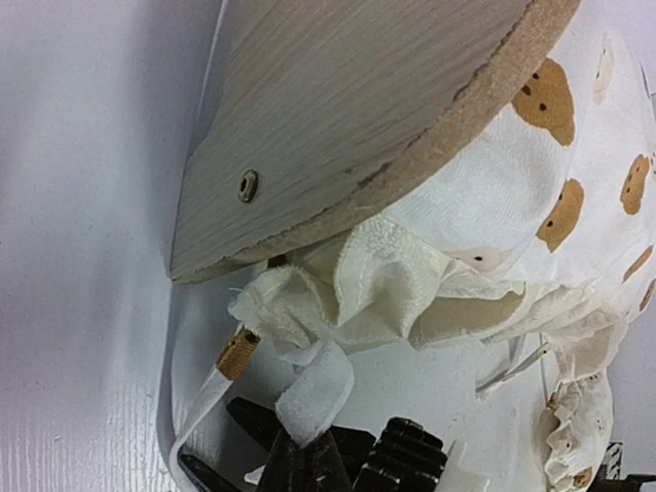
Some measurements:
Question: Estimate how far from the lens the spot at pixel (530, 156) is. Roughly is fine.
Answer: 13 cm

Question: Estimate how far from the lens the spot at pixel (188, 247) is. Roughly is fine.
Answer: 19 cm

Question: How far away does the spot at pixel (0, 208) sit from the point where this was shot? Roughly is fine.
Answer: 16 cm

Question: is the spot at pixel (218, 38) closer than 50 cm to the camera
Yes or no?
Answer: yes

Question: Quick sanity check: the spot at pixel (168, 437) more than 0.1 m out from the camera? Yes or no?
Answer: yes

